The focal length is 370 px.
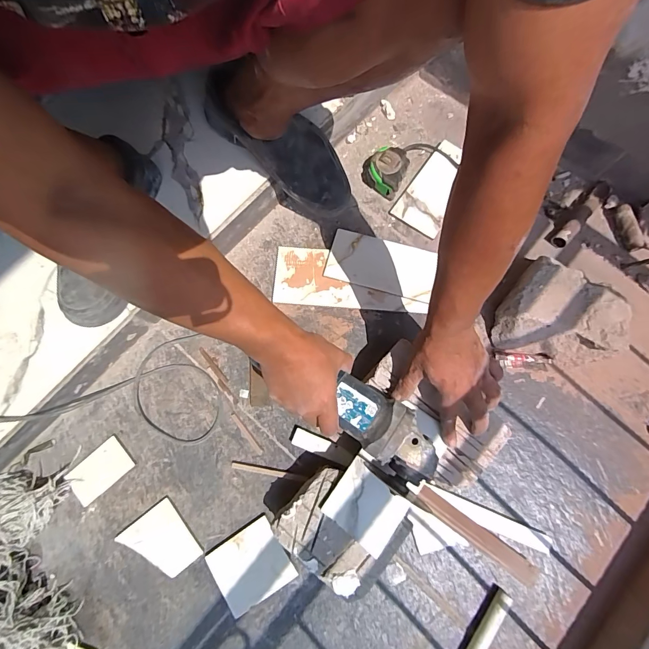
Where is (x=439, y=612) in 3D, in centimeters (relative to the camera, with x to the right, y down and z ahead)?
(16.1, 40.4, 51.8)

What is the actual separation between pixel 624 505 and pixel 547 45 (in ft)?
2.07

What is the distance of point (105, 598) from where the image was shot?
529 mm

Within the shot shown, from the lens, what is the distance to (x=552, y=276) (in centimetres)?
55.5

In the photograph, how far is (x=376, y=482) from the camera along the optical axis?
0.48 metres

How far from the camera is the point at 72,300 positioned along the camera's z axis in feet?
1.67

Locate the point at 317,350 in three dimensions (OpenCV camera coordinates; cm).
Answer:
(-0.8, 2.9, 41.9)

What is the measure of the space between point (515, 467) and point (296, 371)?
0.39 metres

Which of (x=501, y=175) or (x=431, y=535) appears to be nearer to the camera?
(x=501, y=175)

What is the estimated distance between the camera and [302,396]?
0.42 metres

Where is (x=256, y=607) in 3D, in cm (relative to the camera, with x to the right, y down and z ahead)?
(-9.6, 40.0, 52.2)

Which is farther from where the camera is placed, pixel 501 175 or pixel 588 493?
pixel 588 493

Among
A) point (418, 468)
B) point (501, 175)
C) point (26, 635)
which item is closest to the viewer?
point (501, 175)

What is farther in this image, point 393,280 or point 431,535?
point 393,280

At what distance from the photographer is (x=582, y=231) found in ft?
2.19

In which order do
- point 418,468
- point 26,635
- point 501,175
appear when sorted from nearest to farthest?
1. point 501,175
2. point 418,468
3. point 26,635

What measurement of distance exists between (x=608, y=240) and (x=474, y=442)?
46.4cm

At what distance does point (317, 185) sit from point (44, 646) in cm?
75.4

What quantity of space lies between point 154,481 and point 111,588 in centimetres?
15.2

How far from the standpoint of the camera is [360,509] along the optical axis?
18.71 inches

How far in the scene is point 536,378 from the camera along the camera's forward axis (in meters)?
0.59

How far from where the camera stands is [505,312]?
0.57 meters

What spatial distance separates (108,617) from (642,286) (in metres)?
0.98
